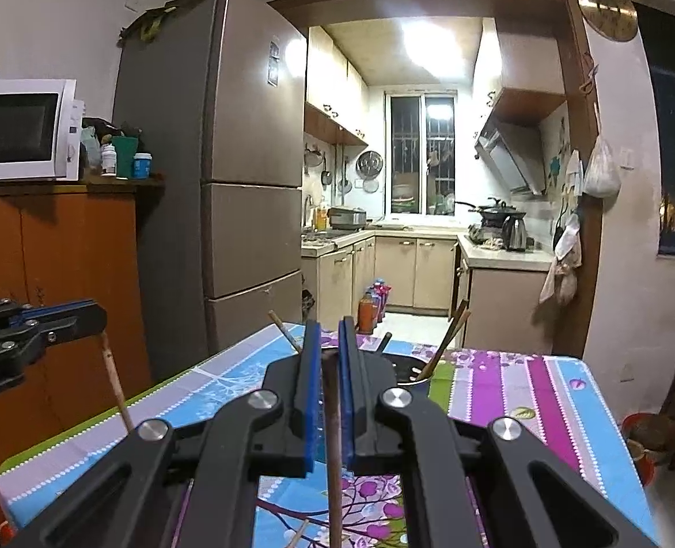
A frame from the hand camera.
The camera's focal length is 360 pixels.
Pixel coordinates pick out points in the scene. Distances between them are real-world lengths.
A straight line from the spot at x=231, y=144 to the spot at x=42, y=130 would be 23 inches long.
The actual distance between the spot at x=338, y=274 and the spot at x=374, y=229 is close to 46 inches.
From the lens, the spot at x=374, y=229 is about 131 inches away.
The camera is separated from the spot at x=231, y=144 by 39 inches.
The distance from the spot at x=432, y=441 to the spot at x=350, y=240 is 98 inches.
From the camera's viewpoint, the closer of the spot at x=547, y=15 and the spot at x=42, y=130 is the spot at x=42, y=130.
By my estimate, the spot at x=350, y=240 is 100 inches from the camera.
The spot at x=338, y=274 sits 90 inches from the camera.
